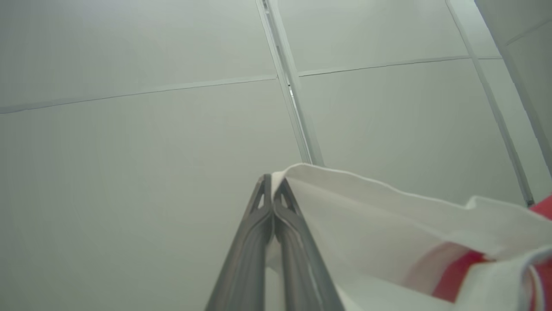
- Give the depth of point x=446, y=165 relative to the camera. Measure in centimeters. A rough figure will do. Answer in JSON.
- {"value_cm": 90}
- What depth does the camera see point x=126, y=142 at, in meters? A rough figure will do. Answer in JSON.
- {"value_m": 0.62}
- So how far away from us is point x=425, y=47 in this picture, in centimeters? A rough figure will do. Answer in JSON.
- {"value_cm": 104}
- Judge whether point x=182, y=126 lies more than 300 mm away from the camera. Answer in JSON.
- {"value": true}
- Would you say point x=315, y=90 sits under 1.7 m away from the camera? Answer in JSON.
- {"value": true}
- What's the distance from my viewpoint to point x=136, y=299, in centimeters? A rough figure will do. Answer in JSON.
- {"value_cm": 54}
